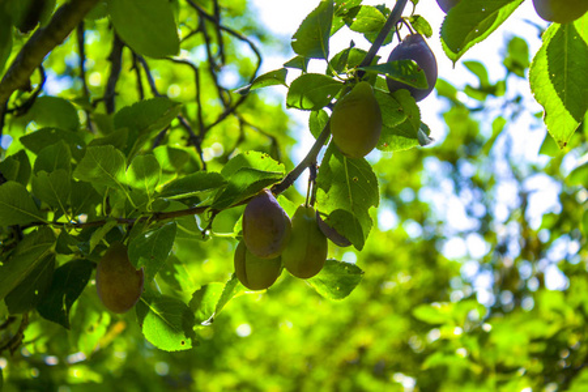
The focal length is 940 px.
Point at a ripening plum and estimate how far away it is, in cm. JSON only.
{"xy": [357, 122], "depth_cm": 51.1}
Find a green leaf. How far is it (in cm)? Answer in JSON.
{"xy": [346, 195], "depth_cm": 56.1}
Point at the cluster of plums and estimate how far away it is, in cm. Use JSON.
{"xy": [281, 242], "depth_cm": 52.7}
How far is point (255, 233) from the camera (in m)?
0.52
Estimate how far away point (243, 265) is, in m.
0.55
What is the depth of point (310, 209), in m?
0.56
